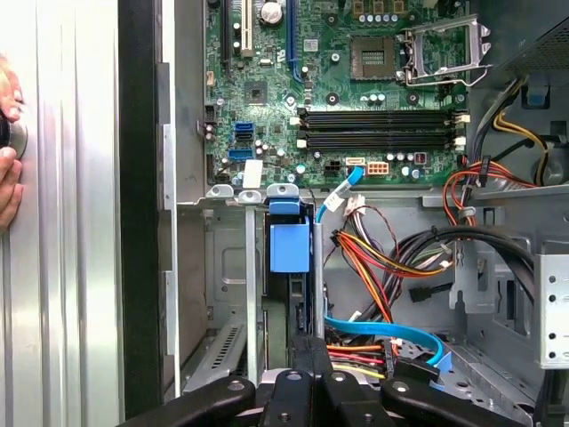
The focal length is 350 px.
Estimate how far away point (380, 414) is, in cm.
8.8
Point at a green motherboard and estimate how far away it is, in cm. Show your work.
Pixel: (326, 58)
Edges: (205, 93), (466, 93)
Span in pixels = 466 - 205 = 261 px
Physical span ~ 24.2 cm
Depth = focal length * physical span / span in pixels = 350 * 24.2 / 261 = 32.5 cm
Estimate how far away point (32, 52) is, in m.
0.352
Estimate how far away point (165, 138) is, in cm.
18.2
